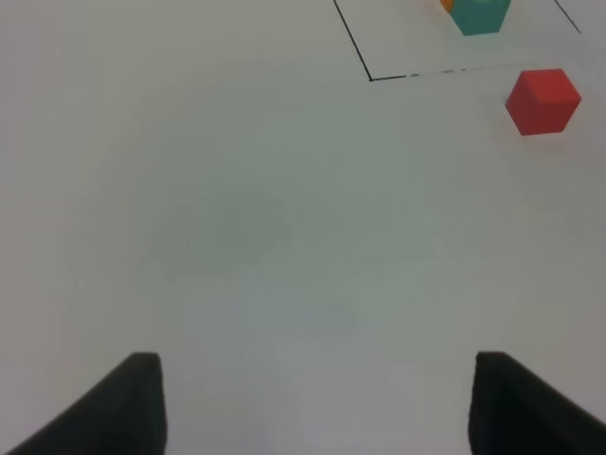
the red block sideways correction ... 19 cm to the right
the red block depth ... 47 cm
